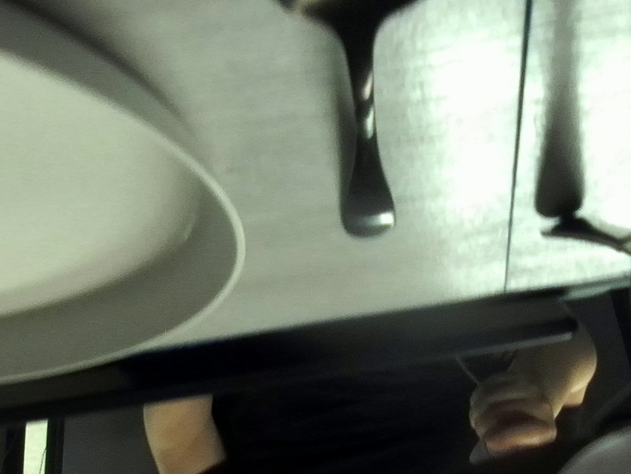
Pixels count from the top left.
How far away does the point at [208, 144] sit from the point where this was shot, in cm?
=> 25.1 cm
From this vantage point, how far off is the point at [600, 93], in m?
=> 0.241 m
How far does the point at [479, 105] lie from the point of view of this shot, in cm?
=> 24.3 cm
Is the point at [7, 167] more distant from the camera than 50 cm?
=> No
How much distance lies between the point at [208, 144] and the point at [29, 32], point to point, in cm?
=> 7.2 cm
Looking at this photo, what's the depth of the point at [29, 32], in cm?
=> 18.9 cm
